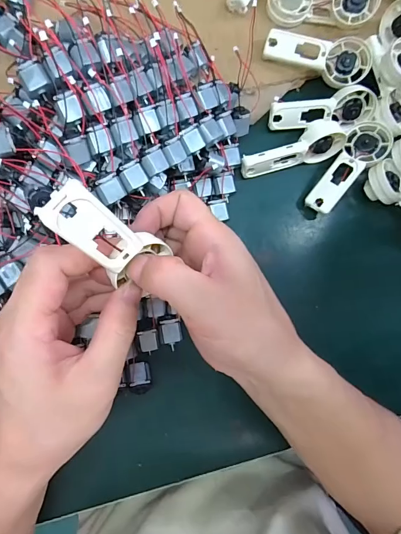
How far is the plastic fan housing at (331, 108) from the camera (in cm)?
33.1
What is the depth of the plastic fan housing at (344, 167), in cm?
32.9
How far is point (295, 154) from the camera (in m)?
0.313
